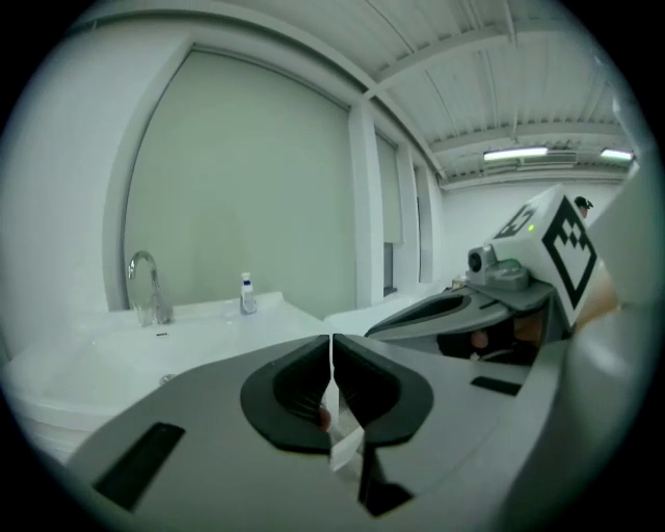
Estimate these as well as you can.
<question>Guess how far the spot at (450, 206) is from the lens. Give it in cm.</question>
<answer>305.3cm</answer>
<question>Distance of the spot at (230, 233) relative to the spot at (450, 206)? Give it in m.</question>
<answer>4.225m</answer>
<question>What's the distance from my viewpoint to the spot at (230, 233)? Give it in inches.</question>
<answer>27.6in</answer>
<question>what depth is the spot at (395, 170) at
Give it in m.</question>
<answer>1.874m</answer>
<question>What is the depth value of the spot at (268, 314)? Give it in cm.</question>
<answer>58.0cm</answer>
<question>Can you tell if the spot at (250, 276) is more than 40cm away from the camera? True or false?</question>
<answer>true</answer>
